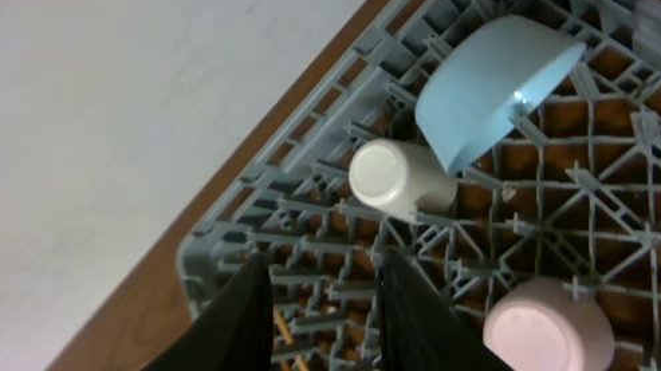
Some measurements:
Question: Measure the sideways offset of the light blue bowl near [503, 70] from the jaws. Use cm.
Answer: 10.8 cm right

Question: Estimate how far from the lens the light blue bowl near [503, 70] is. Use cm.
Answer: 25.4 cm

Question: What is the depth value of the small white cup near [402, 184], in cm?
Answer: 34.6 cm

Question: Check whether the small white cup near [402, 184] lies right of the TCP.
Answer: yes

